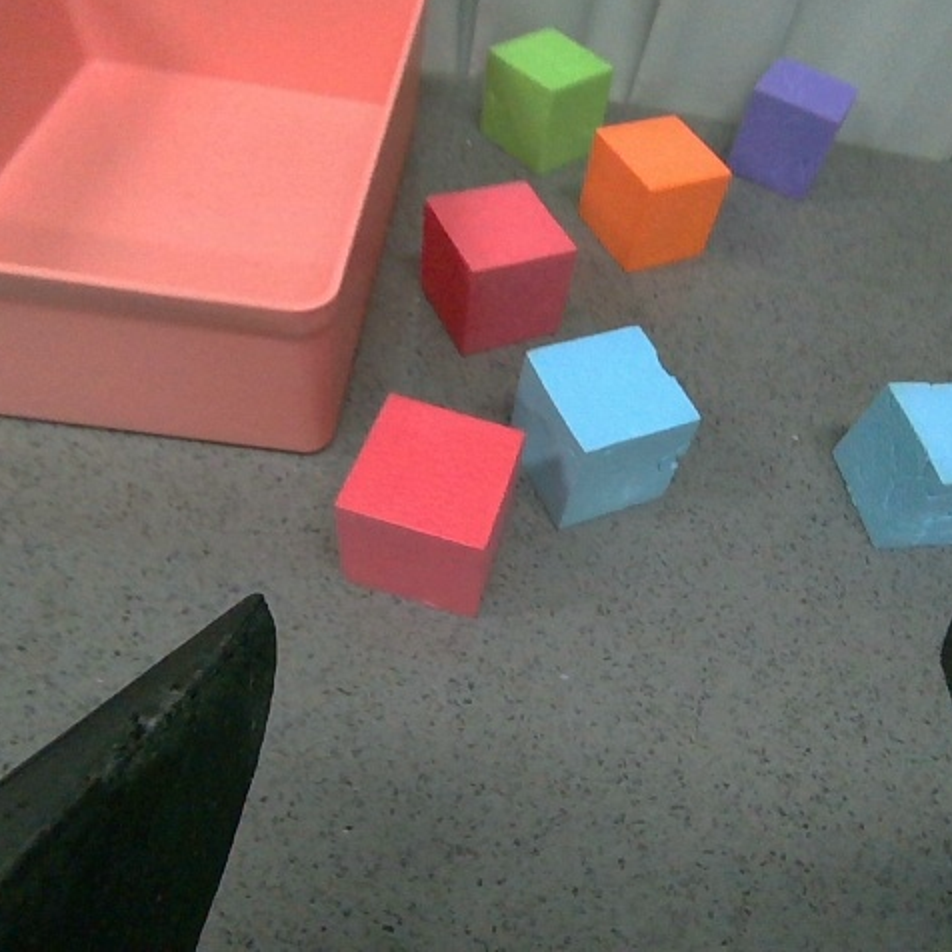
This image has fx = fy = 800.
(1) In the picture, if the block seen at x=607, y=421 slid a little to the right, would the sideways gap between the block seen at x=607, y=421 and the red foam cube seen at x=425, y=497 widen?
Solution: yes
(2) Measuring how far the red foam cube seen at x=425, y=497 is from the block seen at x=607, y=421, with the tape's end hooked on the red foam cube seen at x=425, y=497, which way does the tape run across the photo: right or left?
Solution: right
